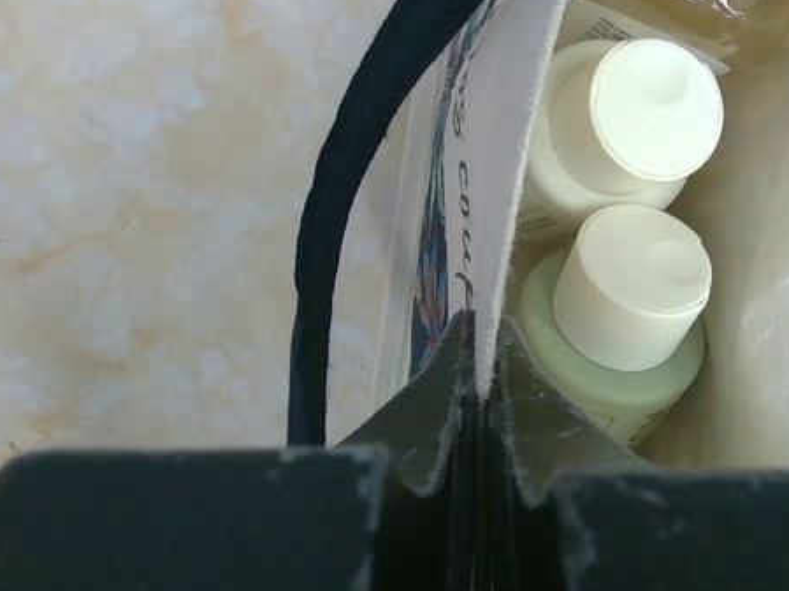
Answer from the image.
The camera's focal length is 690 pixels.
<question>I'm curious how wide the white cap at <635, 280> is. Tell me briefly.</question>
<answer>About 4.3 cm across.</answer>
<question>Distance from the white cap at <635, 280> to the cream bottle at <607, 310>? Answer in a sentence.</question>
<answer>That's roughly 1.3 cm.</answer>
